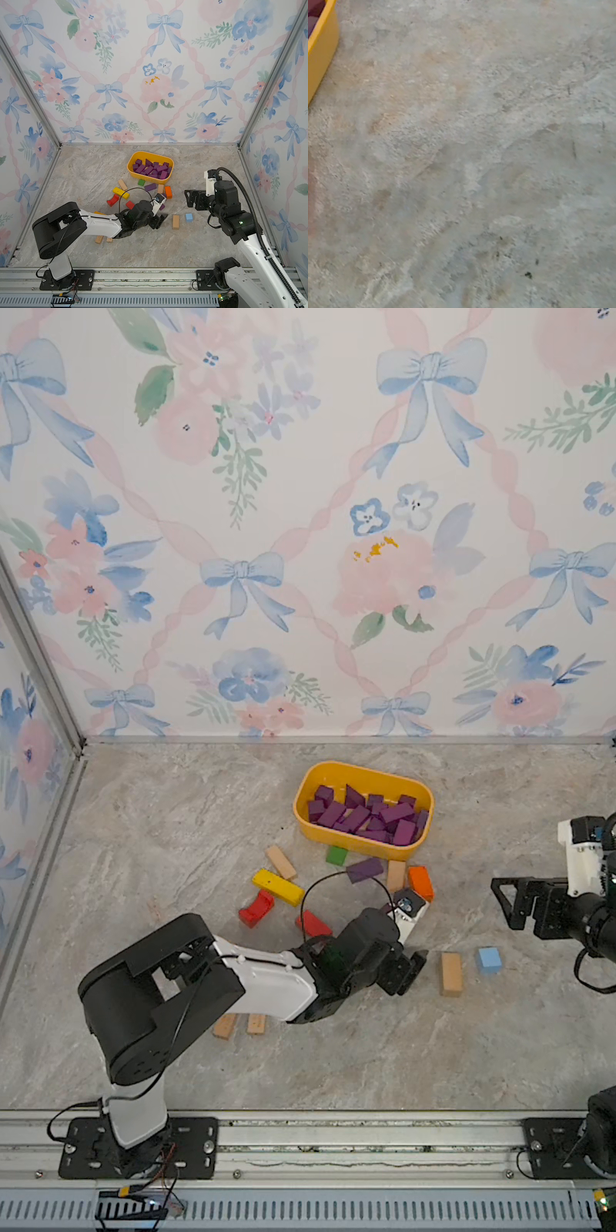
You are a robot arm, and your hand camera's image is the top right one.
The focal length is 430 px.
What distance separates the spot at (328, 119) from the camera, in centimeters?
approx. 39 cm
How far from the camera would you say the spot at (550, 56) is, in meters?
approx. 0.42 m
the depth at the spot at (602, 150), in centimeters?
approx. 38 cm
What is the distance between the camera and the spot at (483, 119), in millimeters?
approx. 392 mm
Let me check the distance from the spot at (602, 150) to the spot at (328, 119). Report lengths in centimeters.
approx. 22 cm
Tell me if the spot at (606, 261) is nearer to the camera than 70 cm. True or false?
true
